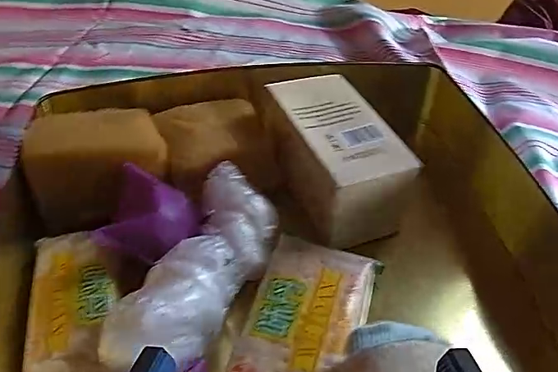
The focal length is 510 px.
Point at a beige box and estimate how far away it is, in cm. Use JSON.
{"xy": [349, 171], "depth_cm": 24.7}
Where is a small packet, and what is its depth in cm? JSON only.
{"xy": [313, 297], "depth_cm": 22.3}
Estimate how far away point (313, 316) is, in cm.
21.6
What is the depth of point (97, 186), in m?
0.257
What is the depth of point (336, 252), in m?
0.250
